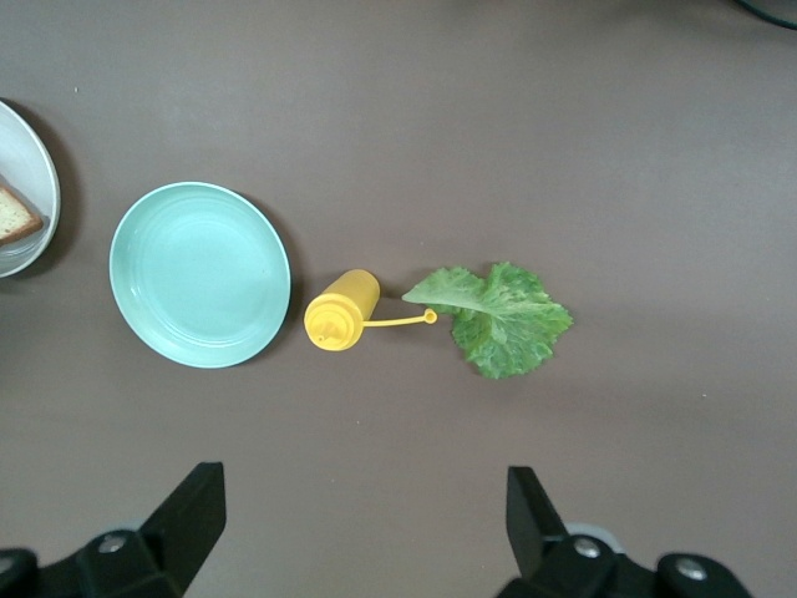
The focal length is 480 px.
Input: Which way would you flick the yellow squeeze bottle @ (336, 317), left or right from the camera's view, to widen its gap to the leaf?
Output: Left.
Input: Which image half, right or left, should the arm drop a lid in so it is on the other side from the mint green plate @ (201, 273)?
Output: Right.
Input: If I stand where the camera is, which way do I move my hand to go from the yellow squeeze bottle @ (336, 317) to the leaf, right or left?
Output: Right.
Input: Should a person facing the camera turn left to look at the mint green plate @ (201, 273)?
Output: No.
